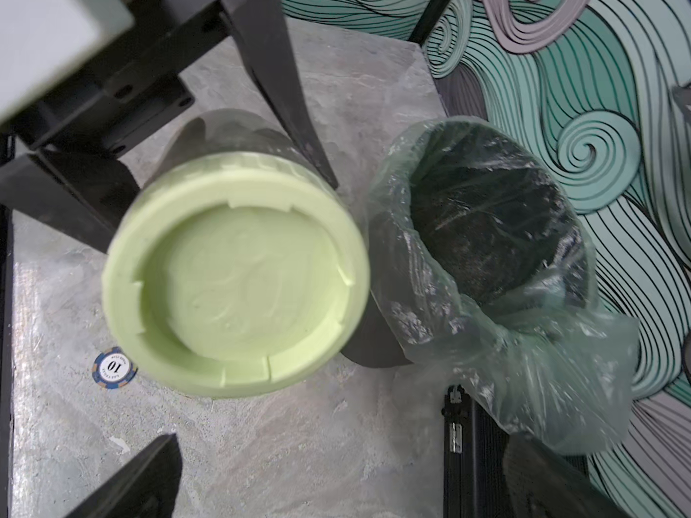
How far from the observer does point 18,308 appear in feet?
1.086

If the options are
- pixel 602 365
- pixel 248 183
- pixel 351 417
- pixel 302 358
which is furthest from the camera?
pixel 351 417

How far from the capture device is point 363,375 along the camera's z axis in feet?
1.493

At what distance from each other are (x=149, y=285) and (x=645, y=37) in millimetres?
653

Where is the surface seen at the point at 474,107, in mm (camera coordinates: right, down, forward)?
(275, -300, 717)

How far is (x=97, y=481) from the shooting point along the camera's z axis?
0.310 m

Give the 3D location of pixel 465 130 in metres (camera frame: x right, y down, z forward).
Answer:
(0.111, -0.111, 0.313)

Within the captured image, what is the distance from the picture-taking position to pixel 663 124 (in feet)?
1.465

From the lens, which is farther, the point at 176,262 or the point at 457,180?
the point at 457,180

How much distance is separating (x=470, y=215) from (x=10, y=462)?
1.697 ft

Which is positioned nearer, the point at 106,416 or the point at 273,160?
the point at 273,160

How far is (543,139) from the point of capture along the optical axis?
0.592 metres

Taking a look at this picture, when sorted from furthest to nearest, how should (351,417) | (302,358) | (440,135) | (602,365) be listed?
(351,417) → (440,135) → (602,365) → (302,358)

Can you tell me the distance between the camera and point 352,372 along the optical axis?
0.450 meters

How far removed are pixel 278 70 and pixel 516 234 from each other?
33.2 centimetres

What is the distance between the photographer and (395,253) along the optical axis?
234 millimetres

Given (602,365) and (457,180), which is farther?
(457,180)

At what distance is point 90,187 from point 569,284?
0.363 meters

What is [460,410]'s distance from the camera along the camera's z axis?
45.7 cm

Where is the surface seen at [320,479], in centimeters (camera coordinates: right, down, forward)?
(-3.0, 24.4, 39.0)

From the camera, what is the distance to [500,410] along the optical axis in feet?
0.758

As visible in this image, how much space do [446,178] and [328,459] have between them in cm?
33.7

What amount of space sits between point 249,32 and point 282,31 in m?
0.012
